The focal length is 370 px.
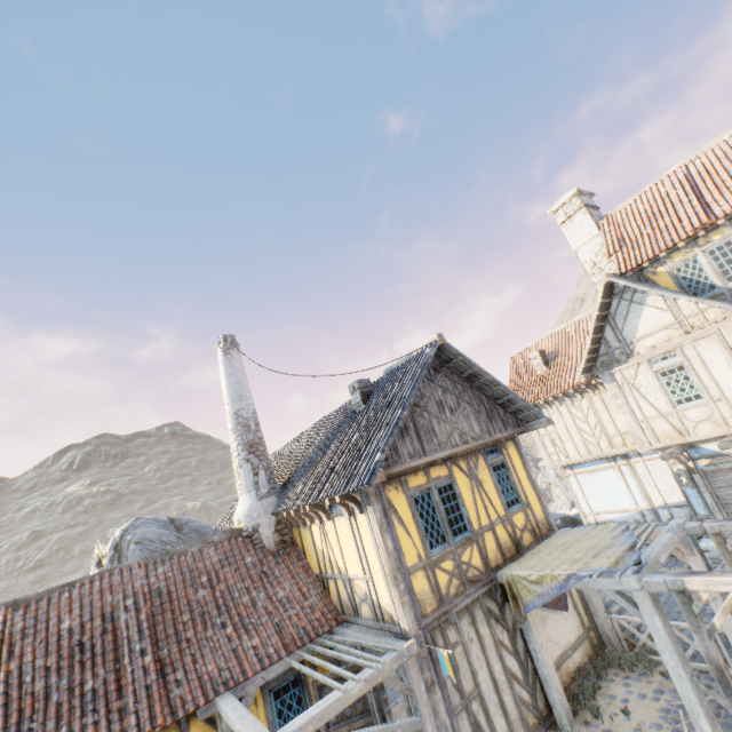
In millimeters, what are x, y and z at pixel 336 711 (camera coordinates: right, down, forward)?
(-468, 5557, 5879)

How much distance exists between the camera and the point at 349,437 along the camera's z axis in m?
9.87

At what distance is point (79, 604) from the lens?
8.12m

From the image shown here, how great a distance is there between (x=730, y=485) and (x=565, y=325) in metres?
8.84

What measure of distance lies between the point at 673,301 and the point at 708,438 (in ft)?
14.6

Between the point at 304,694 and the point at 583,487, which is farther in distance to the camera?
the point at 583,487

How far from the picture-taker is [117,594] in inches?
334

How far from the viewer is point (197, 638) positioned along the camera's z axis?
26.8ft

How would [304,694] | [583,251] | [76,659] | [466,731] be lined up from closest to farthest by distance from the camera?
[466,731], [76,659], [304,694], [583,251]

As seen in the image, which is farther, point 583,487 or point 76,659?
point 583,487

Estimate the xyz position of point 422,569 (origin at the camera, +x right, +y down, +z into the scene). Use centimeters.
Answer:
(120, 429, 773)

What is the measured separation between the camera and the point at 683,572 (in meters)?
6.04

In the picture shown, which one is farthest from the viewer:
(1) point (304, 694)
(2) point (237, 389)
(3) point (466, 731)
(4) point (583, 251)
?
(4) point (583, 251)

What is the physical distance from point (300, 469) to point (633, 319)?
12572 mm

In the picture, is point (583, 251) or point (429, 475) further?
point (583, 251)

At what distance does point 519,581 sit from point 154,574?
8710 millimetres

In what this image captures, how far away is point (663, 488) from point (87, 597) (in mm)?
18560

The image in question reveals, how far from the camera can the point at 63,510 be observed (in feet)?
225

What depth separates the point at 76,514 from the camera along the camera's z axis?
220 ft

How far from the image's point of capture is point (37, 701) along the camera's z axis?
6.63 m

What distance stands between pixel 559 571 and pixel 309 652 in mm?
5855

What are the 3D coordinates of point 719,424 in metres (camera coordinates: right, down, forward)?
(10.73, 1.79, 11.09)

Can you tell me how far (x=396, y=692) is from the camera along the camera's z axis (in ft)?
35.4
